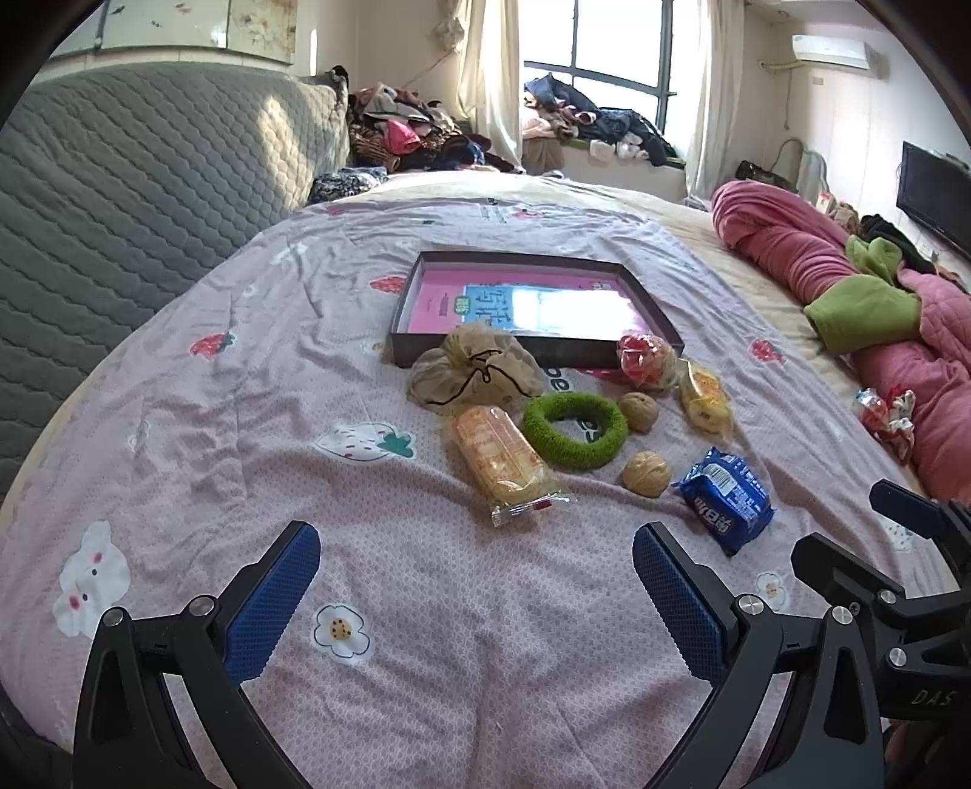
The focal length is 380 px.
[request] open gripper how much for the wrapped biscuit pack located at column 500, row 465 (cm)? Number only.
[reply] 4.1
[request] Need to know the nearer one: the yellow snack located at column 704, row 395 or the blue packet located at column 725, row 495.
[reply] blue packet
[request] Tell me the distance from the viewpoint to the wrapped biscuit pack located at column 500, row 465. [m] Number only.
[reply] 0.230
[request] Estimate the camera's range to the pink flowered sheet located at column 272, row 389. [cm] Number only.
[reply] 30.8
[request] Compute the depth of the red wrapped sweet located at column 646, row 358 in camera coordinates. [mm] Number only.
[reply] 299
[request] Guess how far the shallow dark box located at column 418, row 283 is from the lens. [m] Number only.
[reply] 0.469
